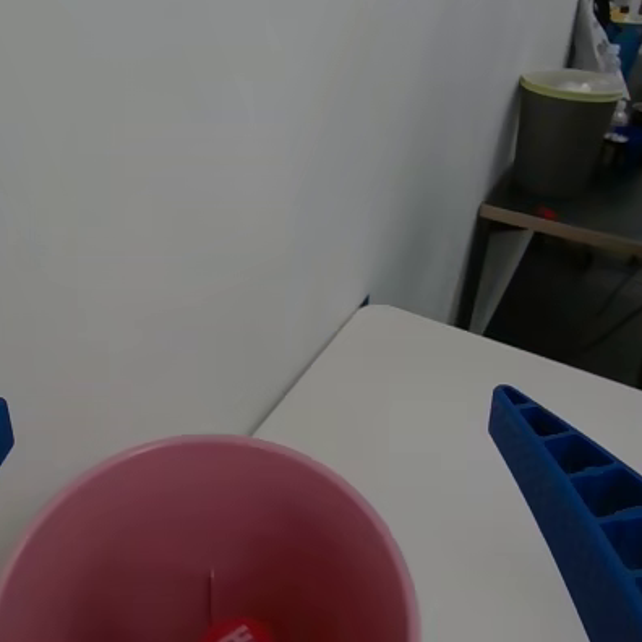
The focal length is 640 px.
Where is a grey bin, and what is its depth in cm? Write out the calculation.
Pixel: (563, 127)
Edges: (562, 196), (572, 70)
Size in the image = √((572 - 562)² + (196 - 70)²) = 126 px
True size ≈ 27.5 cm
Distance = focal length × true size / size in the image = 640 × 27.5 / 126 = 139.7 cm
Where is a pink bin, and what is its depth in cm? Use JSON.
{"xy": [112, 589], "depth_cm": 31.6}
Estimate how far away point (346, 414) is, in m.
0.64
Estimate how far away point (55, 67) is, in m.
0.31
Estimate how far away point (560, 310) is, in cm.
220.6
